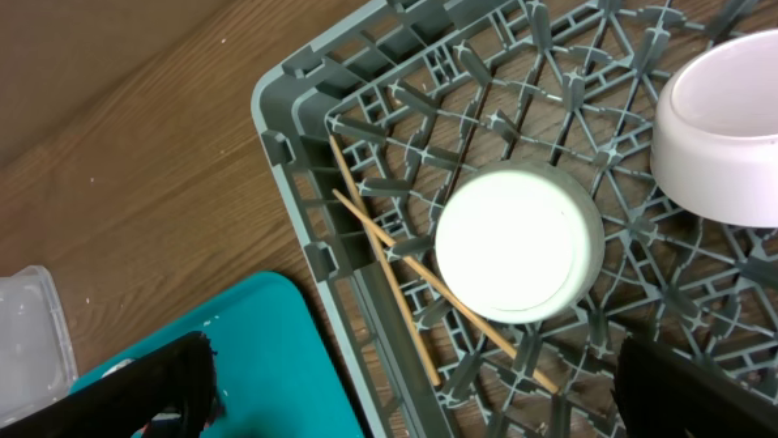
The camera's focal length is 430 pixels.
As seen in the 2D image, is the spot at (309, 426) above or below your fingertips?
below
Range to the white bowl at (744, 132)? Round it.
21 centimeters
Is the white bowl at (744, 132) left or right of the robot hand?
right
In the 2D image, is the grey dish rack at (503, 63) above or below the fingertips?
above
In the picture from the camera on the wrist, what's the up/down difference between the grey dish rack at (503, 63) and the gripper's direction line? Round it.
3 centimeters up
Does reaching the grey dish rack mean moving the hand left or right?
right
